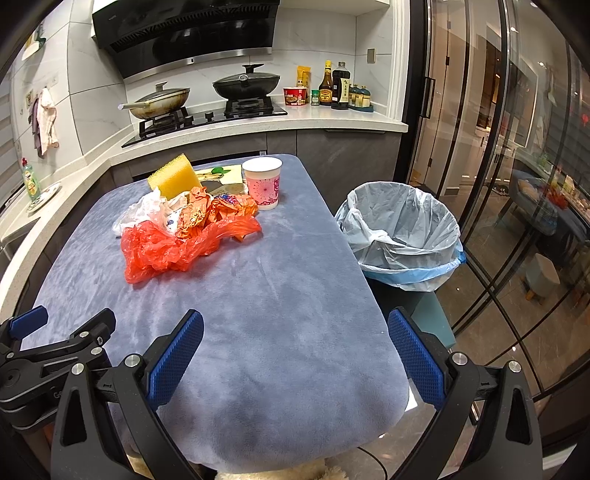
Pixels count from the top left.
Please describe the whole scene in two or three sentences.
A table with a grey-blue covering stands in a kitchen, with a red plastic bag, wrappers, a yellow block and a pink and white cup gathered towards its far end. Behind it, a curved counter holds a stove with two pans, several bottles and other containers beneath a black range hood. A lined bin stands to the right of the table, near dark-framed glass panels, and black grippers with blue pads appear in the foreground.
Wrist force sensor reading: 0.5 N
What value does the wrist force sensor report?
It reports 0.5 N.
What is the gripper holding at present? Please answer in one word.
Nothing
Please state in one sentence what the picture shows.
The picture shows a kitchen in which robotic grippers with blue pads are positioned around a table holding plastic bags, wrappers, a paper cup and a yellow block.
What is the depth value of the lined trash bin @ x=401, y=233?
~0.555 m
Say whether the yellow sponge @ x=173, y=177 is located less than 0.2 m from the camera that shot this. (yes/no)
No
